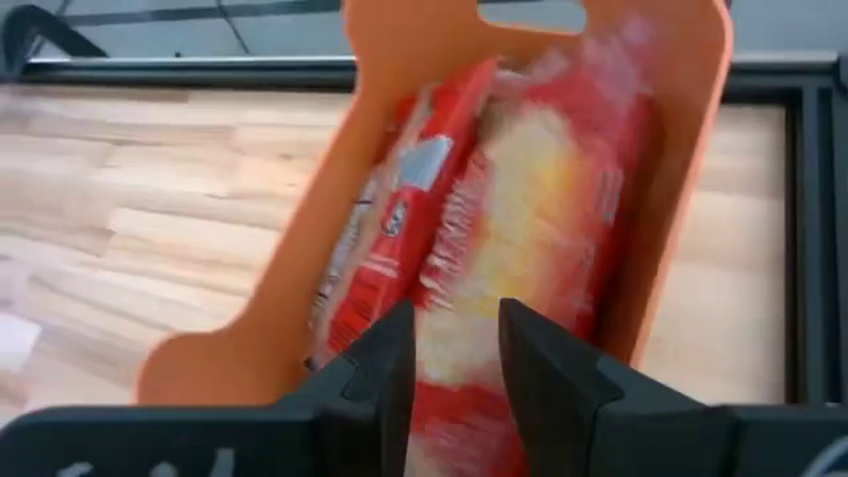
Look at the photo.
how far the orange basket located at <233, 365> from gripper fingers
a: 6.6 inches b: 3.9 inches
a
